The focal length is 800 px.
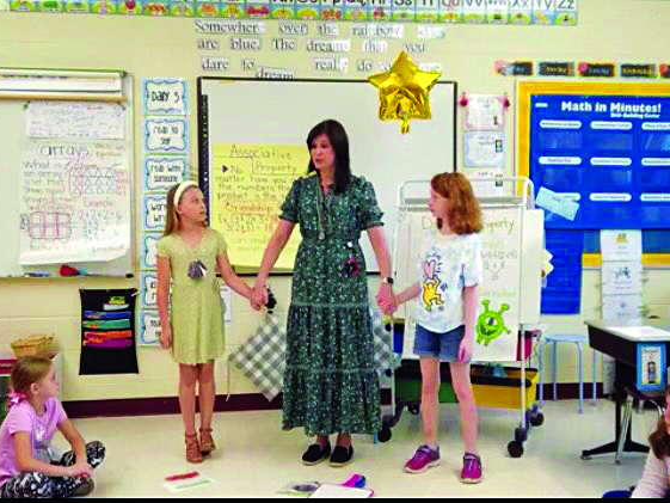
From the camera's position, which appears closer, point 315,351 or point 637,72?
point 315,351

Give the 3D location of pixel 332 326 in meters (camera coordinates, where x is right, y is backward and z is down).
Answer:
(-0.01, -3.63, 0.34)

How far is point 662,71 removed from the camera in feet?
16.3

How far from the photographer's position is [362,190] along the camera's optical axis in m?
3.61

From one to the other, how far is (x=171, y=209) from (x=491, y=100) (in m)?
2.17

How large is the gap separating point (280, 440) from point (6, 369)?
4.93ft

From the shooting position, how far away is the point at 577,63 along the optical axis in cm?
489

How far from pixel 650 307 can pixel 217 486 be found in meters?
3.04

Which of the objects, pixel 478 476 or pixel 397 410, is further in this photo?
pixel 397 410

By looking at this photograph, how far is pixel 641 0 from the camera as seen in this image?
4946mm

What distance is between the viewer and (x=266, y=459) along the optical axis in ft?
12.5

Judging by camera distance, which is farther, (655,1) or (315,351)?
(655,1)

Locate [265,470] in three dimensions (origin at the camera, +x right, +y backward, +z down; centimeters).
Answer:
(-31, -364, 99)

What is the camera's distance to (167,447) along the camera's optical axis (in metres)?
4.01

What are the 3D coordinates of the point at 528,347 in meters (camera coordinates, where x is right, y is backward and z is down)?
(1.01, -4.20, 0.50)

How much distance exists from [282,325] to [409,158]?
1250 millimetres

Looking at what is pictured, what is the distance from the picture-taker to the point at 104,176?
4.56m

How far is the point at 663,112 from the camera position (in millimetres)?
4979

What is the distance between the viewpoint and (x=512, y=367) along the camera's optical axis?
4.42 m

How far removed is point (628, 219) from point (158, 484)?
3233mm

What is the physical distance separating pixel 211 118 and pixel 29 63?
1.06 meters
